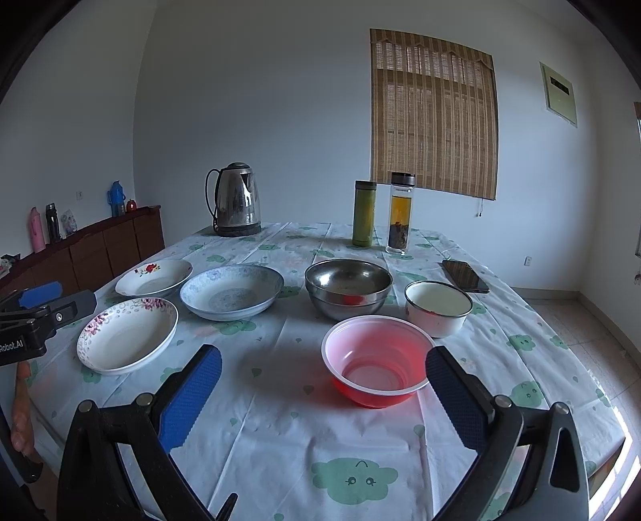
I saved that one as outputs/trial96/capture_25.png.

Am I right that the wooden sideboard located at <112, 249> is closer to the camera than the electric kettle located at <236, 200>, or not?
No.

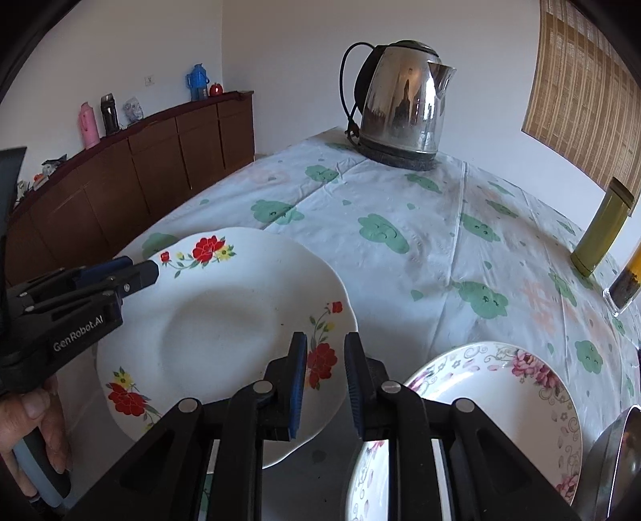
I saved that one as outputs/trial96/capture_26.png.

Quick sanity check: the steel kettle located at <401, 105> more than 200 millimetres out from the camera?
Yes.

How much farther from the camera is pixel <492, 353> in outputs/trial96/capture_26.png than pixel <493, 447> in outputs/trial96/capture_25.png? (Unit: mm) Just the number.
81

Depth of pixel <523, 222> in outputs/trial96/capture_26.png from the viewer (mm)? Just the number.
313

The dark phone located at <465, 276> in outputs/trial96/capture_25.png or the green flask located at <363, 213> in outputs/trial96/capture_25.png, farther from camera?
green flask

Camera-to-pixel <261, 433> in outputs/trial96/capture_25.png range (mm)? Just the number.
182

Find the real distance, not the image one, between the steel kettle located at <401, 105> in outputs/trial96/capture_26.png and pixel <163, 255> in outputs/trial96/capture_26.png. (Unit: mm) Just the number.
412

